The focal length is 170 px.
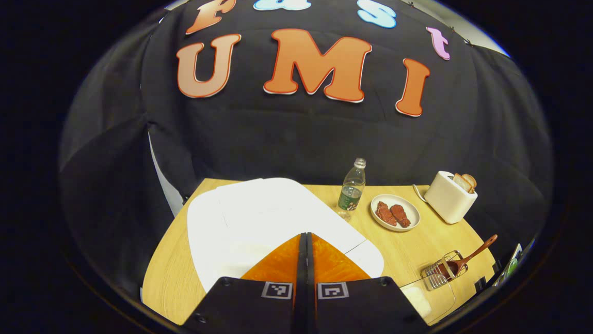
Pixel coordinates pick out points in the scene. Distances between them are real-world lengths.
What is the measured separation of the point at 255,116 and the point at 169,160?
0.560 meters

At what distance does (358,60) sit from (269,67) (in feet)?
1.031

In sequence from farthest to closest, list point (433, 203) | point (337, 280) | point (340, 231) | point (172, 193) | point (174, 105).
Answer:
point (172, 193), point (174, 105), point (433, 203), point (340, 231), point (337, 280)

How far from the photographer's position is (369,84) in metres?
0.485

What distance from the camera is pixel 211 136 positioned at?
61.1 centimetres

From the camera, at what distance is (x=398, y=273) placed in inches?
10.65

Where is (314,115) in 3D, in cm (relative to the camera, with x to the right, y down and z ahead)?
(6.2, -20.7, 55.1)

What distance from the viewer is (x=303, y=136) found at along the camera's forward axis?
1.949 ft

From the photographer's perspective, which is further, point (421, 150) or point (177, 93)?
point (421, 150)

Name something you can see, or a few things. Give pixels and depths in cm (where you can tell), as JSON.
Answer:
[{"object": "wire chopstick holder", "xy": [443, 274]}, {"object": "white rice cooker", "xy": [262, 223]}, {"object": "desk", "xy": [417, 239], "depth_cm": 37.2}]

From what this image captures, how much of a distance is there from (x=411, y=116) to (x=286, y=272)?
73.5 cm

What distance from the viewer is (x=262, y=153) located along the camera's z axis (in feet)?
2.084

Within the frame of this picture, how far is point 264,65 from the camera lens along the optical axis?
454mm

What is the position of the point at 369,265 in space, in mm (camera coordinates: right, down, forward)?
(84, 131, 146)

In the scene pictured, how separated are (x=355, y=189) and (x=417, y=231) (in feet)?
0.999

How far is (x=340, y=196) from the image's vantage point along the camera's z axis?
444 millimetres

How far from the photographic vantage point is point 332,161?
25.54 inches

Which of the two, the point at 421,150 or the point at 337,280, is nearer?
the point at 337,280
